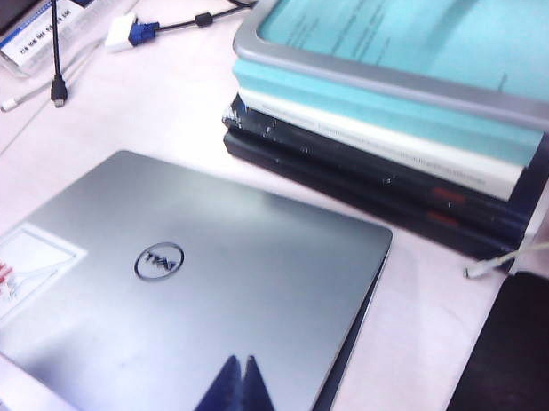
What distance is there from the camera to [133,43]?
1.895 ft

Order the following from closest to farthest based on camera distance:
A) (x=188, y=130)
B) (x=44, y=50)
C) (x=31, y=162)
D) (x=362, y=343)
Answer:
(x=362, y=343)
(x=188, y=130)
(x=31, y=162)
(x=44, y=50)

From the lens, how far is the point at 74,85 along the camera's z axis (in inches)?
22.89

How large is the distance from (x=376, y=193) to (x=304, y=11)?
17.8 centimetres

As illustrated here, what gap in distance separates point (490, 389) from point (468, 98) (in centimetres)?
20.0

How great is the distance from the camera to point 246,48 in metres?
0.357

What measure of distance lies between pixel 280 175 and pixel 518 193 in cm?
20.7

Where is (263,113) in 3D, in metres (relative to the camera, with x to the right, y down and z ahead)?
(-0.011, -0.090, 0.392)

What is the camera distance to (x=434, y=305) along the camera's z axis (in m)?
0.313

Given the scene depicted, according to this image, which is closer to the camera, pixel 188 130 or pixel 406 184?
pixel 406 184

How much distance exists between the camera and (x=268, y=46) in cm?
35.1

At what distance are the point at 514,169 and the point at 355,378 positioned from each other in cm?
19.0

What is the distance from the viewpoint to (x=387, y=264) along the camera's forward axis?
338mm

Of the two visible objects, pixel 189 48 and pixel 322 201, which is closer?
pixel 322 201

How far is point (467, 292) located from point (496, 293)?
2.0 cm

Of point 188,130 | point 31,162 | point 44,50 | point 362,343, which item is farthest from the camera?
point 44,50

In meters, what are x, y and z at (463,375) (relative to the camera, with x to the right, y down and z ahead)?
(0.134, 0.121, 0.285)

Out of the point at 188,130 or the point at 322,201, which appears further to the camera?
the point at 188,130

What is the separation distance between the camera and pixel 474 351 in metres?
0.290

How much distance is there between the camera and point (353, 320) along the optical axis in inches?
11.81

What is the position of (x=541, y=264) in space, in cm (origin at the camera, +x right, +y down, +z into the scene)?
(20.2, 4.4, 30.3)

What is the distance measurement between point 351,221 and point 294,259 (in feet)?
0.196

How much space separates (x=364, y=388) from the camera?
30.2 centimetres
